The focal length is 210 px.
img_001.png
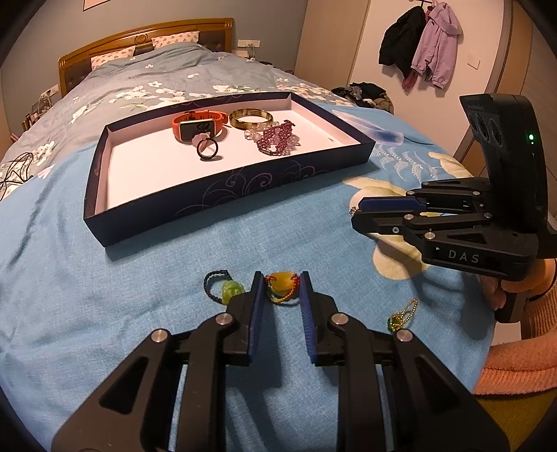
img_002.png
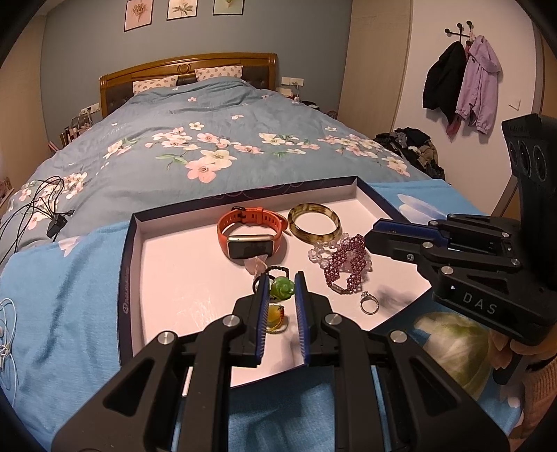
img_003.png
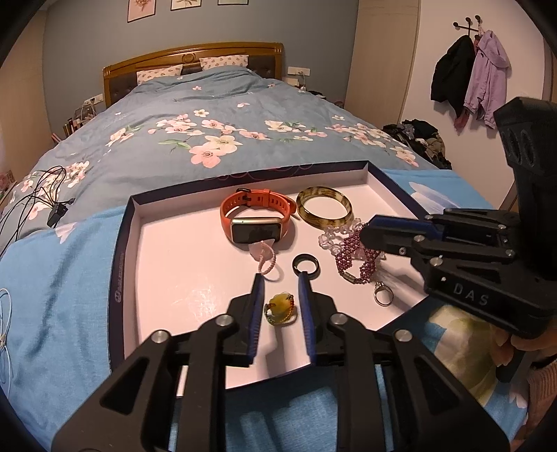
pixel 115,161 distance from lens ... 37.8 centimetres.
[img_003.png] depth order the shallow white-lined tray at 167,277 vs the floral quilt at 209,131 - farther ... The floral quilt.
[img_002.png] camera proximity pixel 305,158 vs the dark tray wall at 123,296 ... The dark tray wall at 123,296.
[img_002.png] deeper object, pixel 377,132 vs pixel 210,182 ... Pixel 377,132.
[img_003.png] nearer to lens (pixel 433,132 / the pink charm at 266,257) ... The pink charm at 266,257.
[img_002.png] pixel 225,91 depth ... 141.0 centimetres.
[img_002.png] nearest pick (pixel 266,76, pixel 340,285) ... Pixel 340,285.
